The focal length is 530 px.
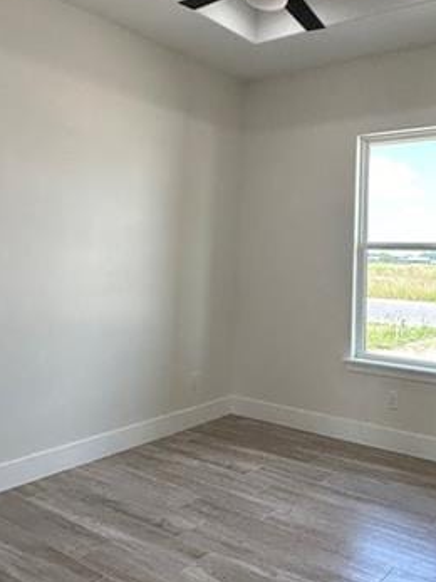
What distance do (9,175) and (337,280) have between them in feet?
7.67

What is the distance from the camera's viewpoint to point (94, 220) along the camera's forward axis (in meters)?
3.70

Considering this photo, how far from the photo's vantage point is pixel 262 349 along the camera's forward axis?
4.55m

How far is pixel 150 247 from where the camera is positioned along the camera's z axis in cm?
408

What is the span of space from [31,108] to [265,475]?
2.63 m

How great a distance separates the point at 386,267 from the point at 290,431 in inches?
58.1

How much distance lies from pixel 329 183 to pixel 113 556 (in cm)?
277

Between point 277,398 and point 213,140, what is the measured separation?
221 centimetres

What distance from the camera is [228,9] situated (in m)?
3.49

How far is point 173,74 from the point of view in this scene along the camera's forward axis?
4.01m

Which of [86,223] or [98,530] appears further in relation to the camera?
[86,223]

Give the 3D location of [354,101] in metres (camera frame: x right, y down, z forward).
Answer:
(1.07, -1.49, 3.82)

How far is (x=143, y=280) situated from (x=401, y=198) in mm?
2009

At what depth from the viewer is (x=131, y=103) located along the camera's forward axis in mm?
3785

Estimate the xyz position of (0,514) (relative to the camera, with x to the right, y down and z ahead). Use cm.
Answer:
(-105, 109, 313)

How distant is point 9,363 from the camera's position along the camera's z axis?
339cm

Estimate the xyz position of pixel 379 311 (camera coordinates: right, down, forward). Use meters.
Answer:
(1.24, 0.14, 3.88)

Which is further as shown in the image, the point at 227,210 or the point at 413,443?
the point at 227,210

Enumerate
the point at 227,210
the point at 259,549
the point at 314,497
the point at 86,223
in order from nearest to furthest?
the point at 259,549
the point at 314,497
the point at 86,223
the point at 227,210

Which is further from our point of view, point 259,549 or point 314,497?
point 314,497

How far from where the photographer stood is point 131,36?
3.71 metres

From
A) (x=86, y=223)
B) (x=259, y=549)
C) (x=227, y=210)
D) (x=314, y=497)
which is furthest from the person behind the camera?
(x=227, y=210)

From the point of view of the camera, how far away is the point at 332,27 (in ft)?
10.7
